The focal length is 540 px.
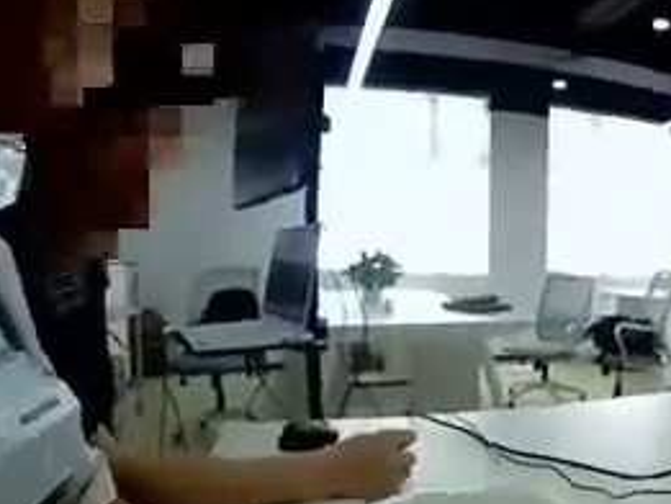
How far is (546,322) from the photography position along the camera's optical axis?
11.672 feet

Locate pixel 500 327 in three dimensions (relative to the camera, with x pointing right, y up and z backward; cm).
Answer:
(79.9, -37.0, -254.3)

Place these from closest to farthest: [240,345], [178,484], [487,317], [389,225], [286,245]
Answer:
[178,484]
[240,345]
[286,245]
[487,317]
[389,225]

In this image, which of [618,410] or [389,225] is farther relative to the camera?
[389,225]

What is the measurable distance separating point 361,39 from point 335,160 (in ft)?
4.10

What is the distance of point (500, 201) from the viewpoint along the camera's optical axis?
515.4 cm

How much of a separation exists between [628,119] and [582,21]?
193.2cm

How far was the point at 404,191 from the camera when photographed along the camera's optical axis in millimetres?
5022

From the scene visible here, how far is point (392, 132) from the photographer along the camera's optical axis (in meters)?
5.05

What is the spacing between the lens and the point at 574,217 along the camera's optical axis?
5.16 metres

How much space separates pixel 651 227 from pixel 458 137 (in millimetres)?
2320

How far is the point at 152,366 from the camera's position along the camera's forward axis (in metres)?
4.36

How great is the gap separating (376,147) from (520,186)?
1504 mm

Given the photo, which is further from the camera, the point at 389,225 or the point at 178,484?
the point at 389,225

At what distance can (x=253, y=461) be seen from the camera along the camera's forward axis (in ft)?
1.86

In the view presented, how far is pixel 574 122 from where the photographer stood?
5239mm

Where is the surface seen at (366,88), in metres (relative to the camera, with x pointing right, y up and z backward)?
(0.245, 1.568, -5.076)

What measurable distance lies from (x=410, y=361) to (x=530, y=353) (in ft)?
3.10

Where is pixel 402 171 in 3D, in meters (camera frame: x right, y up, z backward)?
(0.610, 0.761, -5.037)

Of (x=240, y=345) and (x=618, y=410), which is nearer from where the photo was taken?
(x=618, y=410)

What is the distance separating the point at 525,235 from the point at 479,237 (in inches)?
19.58

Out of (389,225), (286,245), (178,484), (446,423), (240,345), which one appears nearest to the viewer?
(178,484)

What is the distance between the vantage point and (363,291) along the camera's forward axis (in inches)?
134.77
